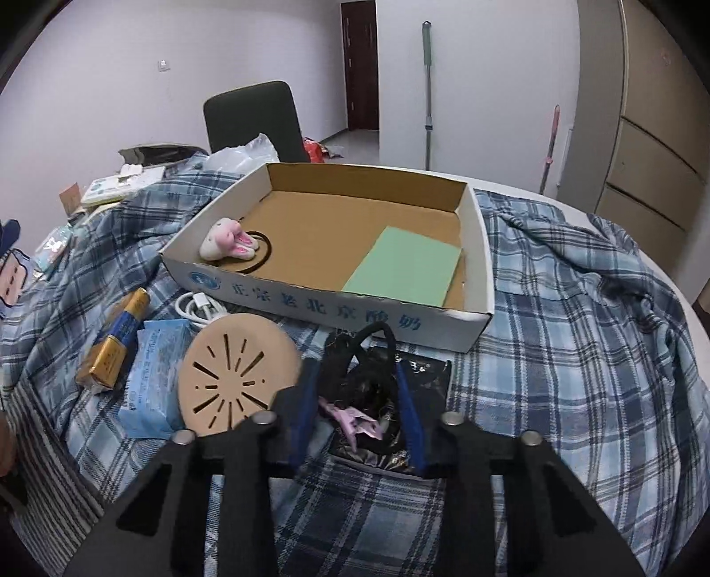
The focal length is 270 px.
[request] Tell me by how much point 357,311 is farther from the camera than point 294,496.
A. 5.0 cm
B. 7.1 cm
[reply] A
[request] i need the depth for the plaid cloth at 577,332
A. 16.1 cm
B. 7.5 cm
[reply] A
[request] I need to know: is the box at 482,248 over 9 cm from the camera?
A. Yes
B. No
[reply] A
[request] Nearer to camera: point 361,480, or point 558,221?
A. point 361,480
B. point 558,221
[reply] A
